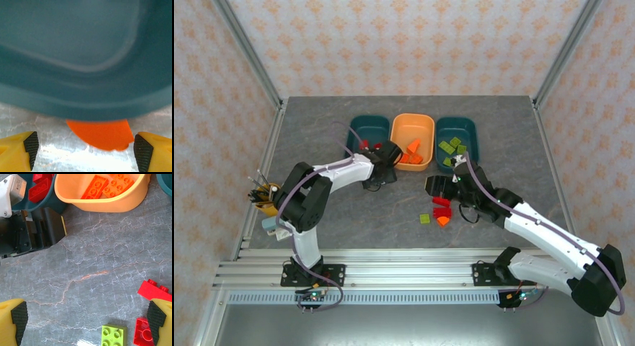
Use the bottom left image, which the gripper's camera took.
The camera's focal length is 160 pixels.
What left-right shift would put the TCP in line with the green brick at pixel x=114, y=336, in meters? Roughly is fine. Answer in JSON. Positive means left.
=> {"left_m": -0.04}
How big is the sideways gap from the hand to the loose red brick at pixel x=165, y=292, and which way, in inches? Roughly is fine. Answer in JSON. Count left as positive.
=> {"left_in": -4}
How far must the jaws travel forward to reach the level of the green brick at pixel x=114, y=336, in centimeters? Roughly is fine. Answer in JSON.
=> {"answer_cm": 7}
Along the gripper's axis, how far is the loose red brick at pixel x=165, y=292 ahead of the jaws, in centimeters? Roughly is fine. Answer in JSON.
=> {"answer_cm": 8}
